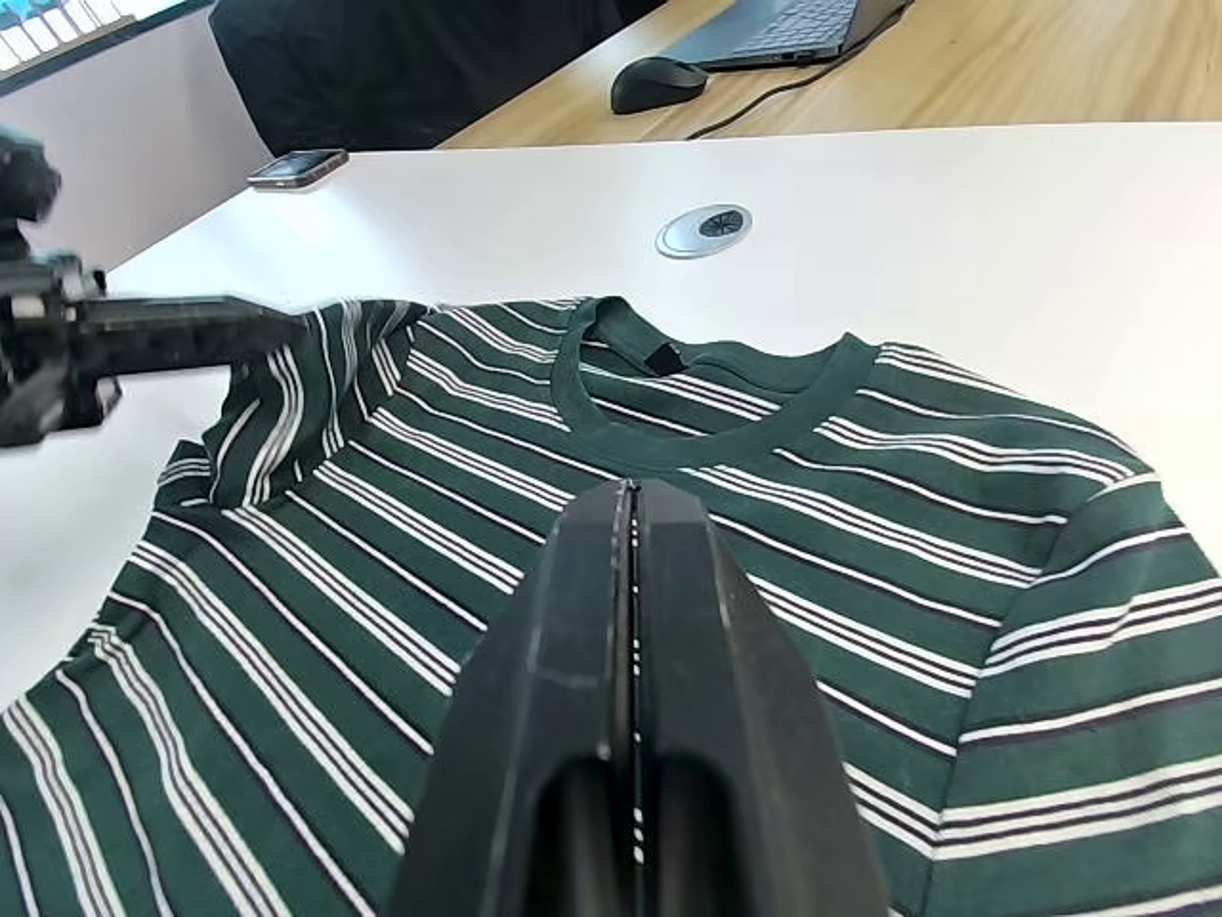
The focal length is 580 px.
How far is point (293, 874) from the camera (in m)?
0.169
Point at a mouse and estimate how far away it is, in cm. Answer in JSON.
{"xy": [646, 85], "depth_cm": 55.0}
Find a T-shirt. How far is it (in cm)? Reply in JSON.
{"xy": [995, 597], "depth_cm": 16.6}
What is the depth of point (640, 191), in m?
0.420
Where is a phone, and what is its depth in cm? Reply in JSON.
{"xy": [302, 167], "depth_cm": 73.9}
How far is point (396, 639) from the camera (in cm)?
21.3
